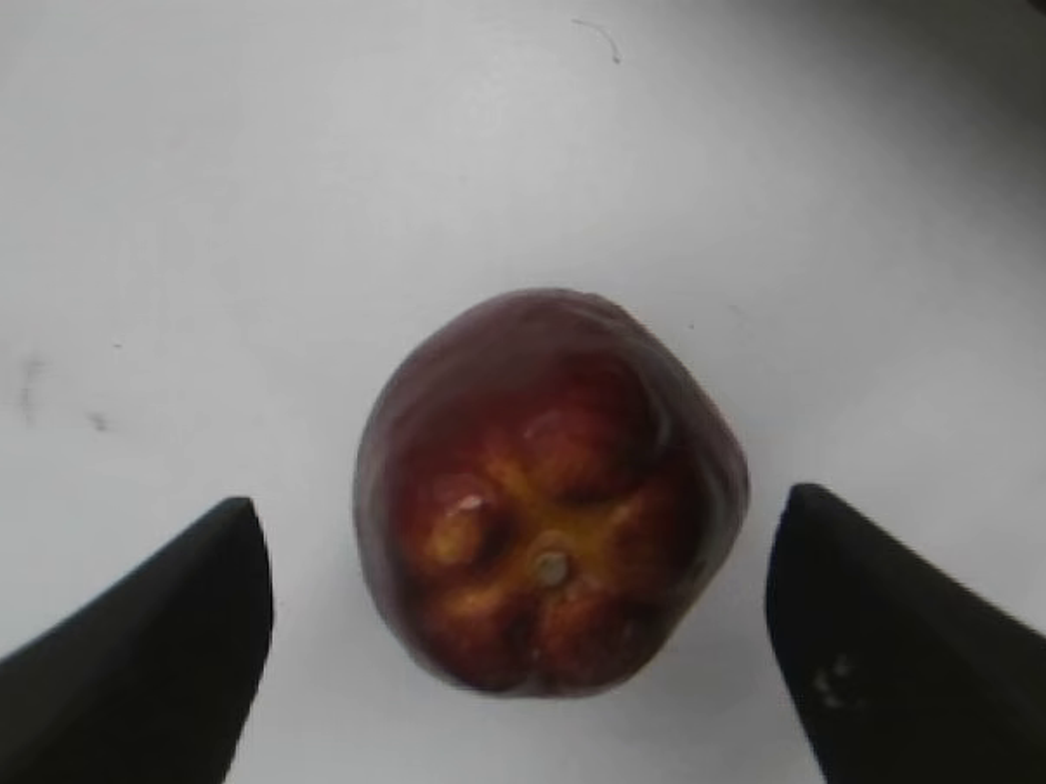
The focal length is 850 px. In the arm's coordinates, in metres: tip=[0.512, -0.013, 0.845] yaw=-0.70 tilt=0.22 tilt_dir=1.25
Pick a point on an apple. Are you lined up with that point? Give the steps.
Apple: at (549, 488)
Where the gripper would land: (523, 563)
Gap right in the image ≈ 0.005 m
Gap up in the image ≈ 0.013 m
Image right, in the arm's axes = (cos(yaw), sin(yaw)) = (cos(-0.70), sin(-0.70)) = (0.765, -0.644)
Image up, in the arm's axes = (-sin(yaw), cos(yaw)) = (0.644, 0.765)
Move = gap right × image right + gap up × image up = 0.005 × (0.765, -0.644) + 0.013 × (0.644, 0.765) = (0.012, 0.007) m
Goal = tip + move = (0.512, -0.013) + (0.012, 0.007) = (0.524, -0.006) m
Distance to move = √(0.012² + 0.007²) = 0.014 m
Lined up (within 0.02 m)? 0.014 < 0.02, so yes
